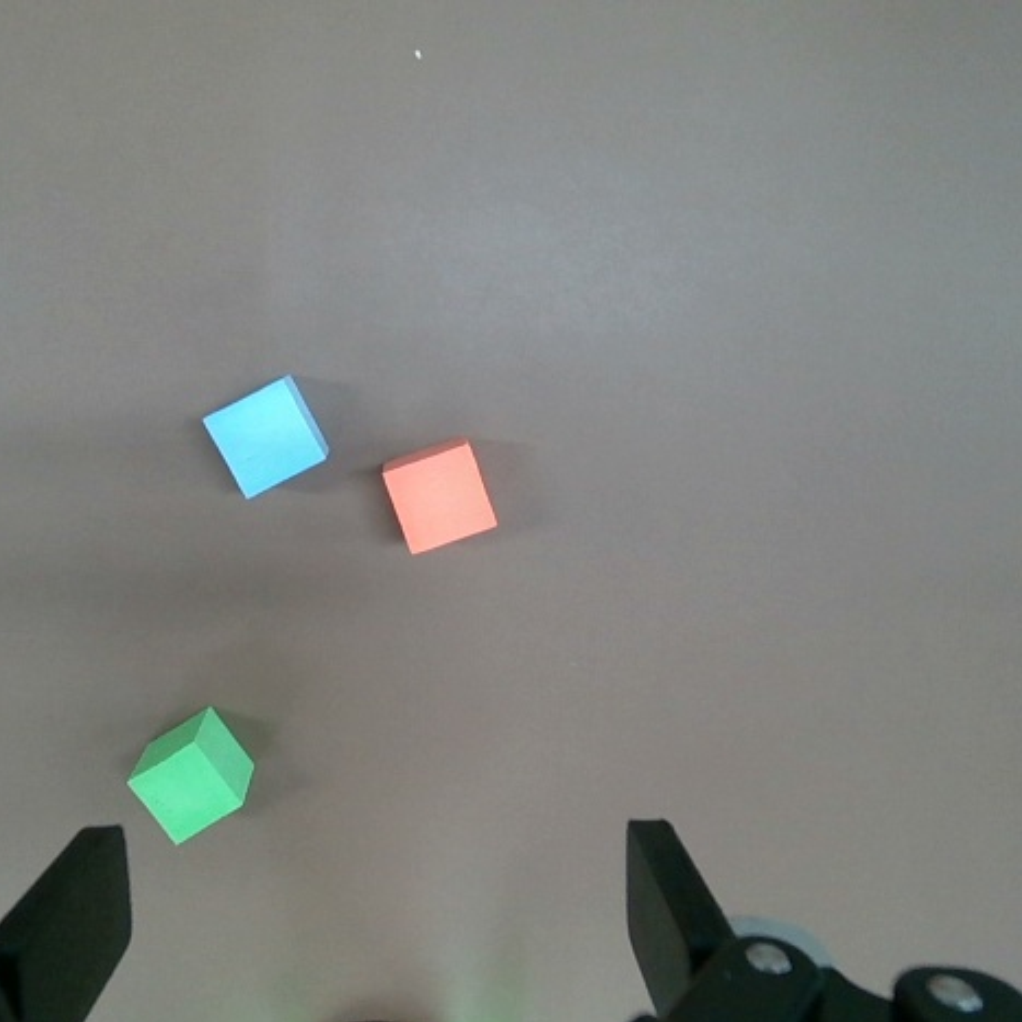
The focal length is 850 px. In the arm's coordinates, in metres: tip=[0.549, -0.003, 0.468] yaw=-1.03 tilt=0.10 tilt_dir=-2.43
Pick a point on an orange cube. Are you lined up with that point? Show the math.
Orange cube: at (436, 486)
Spot straight below the gripper: (400, 489)
Offset right in the image ≈ 0.024 m
Offset up in the image ≈ 0.001 m
Image right, in the arm's axes = (cos(yaw), sin(yaw)) = (cos(-1.03), sin(-1.03)) = (0.515, -0.857)
Image up, in the arm's axes = (-sin(yaw), cos(yaw)) = (0.857, 0.515)
Move = offset right × image right + offset up × image up = 0.024 × (0.515, -0.857) + 0.001 × (0.857, 0.515) = (0.013, -0.020) m
Goal = tip + move = (0.549, -0.003) + (0.013, -0.020) = (0.562, -0.023) m
Length of the move = √(0.013² + (-0.020)²) = 0.024 m
Lined up (within 0.02 m)? 0.024 ≥ 0.02, so no
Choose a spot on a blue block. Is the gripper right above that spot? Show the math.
Blue block: at (265, 436)
Spot straight below the gripper: (400, 489)
Offset right in the image ≈ -0.088 m
Offset up in the image ≈ 0.038 m
Image right, in the arm's axes = (cos(yaw), sin(yaw)) = (cos(-1.03), sin(-1.03)) = (0.515, -0.857)
Image up, in the arm's axes = (-sin(yaw), cos(yaw)) = (0.857, 0.515)
Move = offset right × image right + offset up × image up = -0.088 × (0.515, -0.857) + 0.038 × (0.857, 0.515) = (-0.013, 0.095) m
Goal = tip + move = (0.549, -0.003) + (-0.013, 0.095) = (0.536, 0.092) m
Length of the move = √((-0.013)² + 0.095²) = 0.096 m
Lined up (within 0.02 m)? 0.096 ≥ 0.02, so no
